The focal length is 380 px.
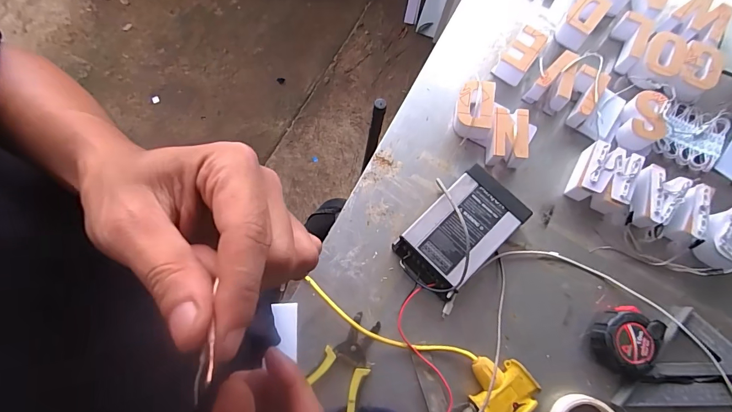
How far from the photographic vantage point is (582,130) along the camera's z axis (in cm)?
61.7

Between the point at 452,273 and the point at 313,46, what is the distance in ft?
4.632

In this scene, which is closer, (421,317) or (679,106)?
(421,317)

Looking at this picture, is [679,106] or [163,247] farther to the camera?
[679,106]

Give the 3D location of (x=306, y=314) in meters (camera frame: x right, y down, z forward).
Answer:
(-0.087, 0.158, 0.551)

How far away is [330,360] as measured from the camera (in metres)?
0.526

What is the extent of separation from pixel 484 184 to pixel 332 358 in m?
0.332

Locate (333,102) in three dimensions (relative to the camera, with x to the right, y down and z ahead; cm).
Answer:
(-13.2, -42.5, 154.7)

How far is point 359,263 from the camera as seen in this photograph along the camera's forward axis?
572mm

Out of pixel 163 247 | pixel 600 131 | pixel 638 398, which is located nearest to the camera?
pixel 163 247

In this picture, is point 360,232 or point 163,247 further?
point 360,232

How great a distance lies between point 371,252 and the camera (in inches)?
22.65

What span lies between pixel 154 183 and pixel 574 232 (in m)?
0.597

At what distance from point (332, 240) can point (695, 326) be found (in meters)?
0.544

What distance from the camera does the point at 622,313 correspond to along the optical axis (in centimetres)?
52.0

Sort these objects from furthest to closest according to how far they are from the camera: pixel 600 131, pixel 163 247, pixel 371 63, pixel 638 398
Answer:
1. pixel 371 63
2. pixel 600 131
3. pixel 638 398
4. pixel 163 247

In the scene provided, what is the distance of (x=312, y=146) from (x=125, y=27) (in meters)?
1.101

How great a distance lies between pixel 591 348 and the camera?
1.763 feet

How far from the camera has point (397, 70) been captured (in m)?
1.547

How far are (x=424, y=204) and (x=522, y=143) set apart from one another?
0.175 meters

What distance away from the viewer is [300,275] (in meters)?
0.190

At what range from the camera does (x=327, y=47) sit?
163.8 cm

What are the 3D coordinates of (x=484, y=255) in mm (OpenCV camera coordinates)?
(168, 70, 536)
